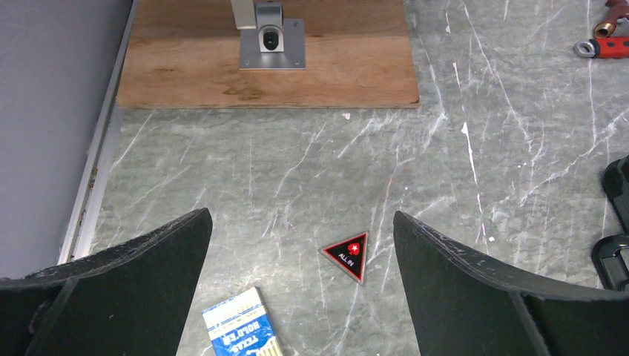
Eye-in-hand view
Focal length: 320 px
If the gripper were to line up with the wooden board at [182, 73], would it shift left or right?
left
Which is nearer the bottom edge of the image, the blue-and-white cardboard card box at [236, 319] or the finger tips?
the blue-and-white cardboard card box at [236, 319]
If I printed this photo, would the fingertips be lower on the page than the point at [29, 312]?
no
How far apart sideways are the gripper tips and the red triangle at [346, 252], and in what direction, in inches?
right by 1.8in
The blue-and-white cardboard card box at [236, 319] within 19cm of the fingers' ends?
no
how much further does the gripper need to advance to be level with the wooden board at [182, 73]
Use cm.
33.8cm
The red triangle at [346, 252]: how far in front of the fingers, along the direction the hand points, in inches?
4.0in
